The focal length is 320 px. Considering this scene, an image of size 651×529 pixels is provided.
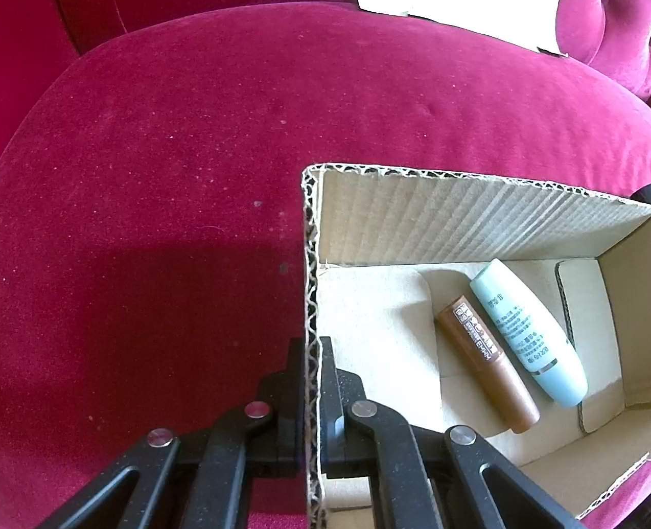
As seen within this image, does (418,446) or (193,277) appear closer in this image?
(418,446)

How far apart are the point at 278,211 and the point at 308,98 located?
0.299ft

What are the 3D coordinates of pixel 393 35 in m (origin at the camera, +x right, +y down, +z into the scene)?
(0.066, -0.213, 0.231)

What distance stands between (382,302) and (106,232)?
0.500 ft

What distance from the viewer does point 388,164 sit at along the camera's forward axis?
171 millimetres

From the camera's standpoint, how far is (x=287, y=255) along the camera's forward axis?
0.146m

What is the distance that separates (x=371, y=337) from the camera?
13.2 centimetres

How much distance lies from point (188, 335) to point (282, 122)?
13.4 cm

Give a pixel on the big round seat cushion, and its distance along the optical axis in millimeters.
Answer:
(134,168), 161 millimeters

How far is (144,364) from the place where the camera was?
12.2 centimetres

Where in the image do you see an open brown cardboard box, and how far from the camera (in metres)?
[491,214], 0.107 metres

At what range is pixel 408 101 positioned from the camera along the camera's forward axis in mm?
193

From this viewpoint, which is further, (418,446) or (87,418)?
(87,418)

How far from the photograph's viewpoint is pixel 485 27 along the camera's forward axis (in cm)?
25.8

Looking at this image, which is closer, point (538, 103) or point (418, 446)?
point (418, 446)

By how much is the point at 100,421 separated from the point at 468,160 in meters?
0.253

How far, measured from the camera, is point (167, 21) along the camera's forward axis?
0.813 ft

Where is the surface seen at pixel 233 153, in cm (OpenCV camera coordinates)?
(-5.3, -6.4, 16.8)

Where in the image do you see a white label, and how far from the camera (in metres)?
(475, 330), 0.121 metres

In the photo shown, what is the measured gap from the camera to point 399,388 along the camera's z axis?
125 millimetres
